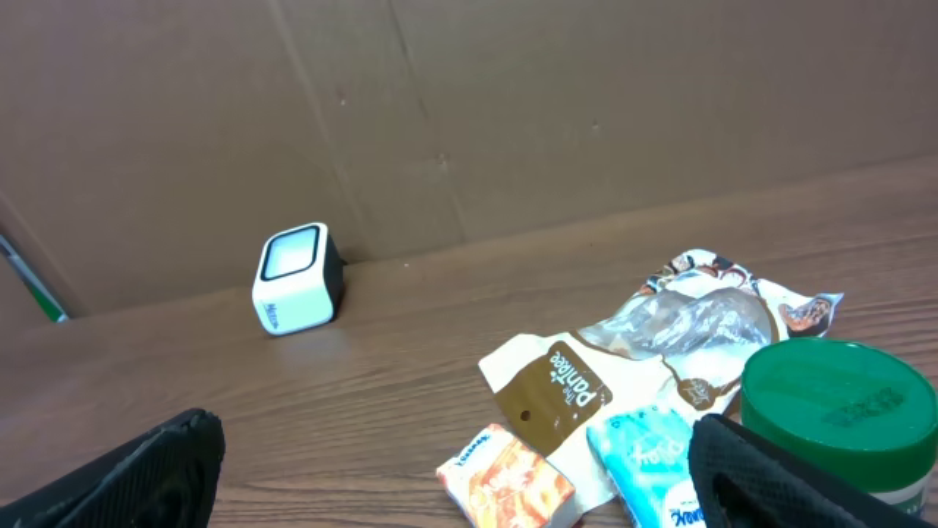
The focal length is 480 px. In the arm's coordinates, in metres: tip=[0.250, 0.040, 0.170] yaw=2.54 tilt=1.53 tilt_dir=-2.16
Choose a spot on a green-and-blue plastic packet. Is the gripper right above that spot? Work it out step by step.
Green-and-blue plastic packet: pixel (639, 442)
Going straight down, the gripper lands: below the image
Error right in the image ≈ 0.053 m
Error up in the image ≈ 0.113 m
Image right, in the arm's axes = (cos(yaw), sin(yaw)) = (cos(2.54), sin(2.54)) = (-0.824, 0.566)
Image up, in the arm's axes = (-sin(yaw), cos(yaw)) = (-0.566, -0.824)
Move = error right × image right + error up × image up = 0.053 × (-0.824, 0.566) + 0.113 × (-0.566, -0.824) = (-0.108, -0.063) m
New position = tip + move = (0.250, 0.040) + (-0.108, -0.063) = (0.142, -0.023) m
Distance to move = √((-0.108)² + (-0.063)²) = 0.125 m
Lined up (within 0.02 m)? 0.125 ≥ 0.02, so no
